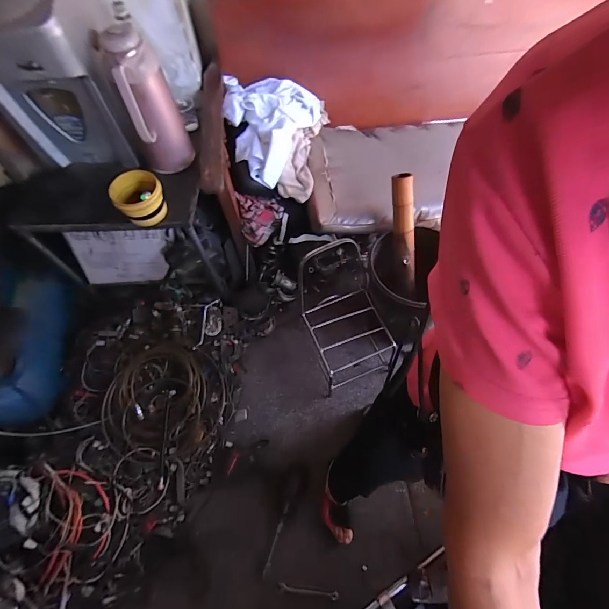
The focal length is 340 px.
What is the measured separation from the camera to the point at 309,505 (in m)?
1.079

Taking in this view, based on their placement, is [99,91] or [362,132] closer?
[99,91]

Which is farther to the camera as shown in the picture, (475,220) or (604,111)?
(475,220)

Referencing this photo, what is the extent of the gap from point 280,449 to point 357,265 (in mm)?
776

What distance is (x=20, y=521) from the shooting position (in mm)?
982

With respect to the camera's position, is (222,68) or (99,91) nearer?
(99,91)

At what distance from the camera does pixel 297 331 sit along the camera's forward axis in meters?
1.321

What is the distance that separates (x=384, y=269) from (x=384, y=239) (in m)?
0.100

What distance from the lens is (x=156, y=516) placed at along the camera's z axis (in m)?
1.055

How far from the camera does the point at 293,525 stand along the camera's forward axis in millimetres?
1049

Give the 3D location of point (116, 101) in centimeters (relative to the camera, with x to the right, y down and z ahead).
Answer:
(-48.7, -52.4, 88.1)

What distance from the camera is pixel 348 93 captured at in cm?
130.0

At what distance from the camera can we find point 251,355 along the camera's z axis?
4.252 ft

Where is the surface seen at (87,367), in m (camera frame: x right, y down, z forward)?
(-0.798, 0.233, 1.246)

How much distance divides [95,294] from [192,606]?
42.59 inches

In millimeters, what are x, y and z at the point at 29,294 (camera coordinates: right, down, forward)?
(-907, -32, 1118)

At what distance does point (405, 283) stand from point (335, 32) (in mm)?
861

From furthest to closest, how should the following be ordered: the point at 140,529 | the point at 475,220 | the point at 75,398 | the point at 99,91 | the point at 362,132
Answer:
the point at 362,132
the point at 75,398
the point at 140,529
the point at 99,91
the point at 475,220

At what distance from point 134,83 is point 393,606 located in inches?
52.62

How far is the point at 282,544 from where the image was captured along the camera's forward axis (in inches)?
40.39

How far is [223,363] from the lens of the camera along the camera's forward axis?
4.159 feet

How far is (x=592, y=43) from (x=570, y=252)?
0.062 meters

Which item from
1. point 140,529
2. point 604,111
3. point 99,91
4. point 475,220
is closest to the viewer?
point 604,111
